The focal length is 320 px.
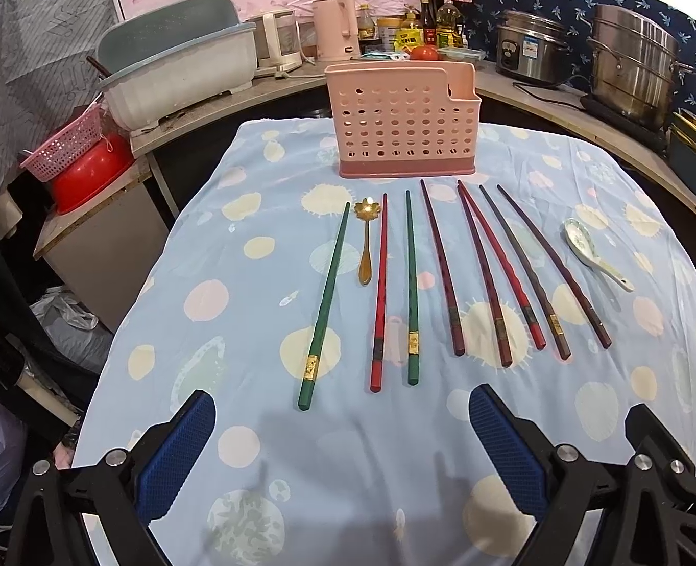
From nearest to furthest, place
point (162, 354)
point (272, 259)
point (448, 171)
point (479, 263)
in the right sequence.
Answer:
point (162, 354)
point (479, 263)
point (272, 259)
point (448, 171)

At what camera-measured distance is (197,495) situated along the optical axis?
15.2 centimetres

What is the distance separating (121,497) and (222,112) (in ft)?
2.272

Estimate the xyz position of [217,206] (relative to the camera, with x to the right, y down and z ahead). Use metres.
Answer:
(-0.169, -0.102, 0.377)

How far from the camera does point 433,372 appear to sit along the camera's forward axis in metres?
0.208

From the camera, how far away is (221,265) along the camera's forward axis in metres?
0.300

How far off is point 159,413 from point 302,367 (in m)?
0.121

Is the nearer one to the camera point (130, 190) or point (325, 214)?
point (325, 214)

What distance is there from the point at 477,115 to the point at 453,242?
7.11 inches

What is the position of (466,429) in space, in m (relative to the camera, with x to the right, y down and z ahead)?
(0.077, 0.093, 0.176)

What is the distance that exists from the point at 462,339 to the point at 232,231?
0.870 feet

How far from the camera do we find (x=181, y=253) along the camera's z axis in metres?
0.320

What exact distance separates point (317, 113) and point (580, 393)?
36.60 inches

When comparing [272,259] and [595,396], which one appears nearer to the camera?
[595,396]

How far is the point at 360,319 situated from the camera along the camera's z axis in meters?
0.246

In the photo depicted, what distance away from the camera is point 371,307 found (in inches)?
9.94

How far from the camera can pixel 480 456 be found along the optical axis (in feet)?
0.529

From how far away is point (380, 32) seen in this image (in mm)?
917

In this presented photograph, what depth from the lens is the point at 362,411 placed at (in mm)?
192

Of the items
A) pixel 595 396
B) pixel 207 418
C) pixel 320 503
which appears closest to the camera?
pixel 207 418

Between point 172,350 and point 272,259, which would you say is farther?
point 272,259

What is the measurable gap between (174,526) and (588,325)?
357mm

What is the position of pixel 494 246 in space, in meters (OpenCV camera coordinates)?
(0.144, -0.037, 0.286)
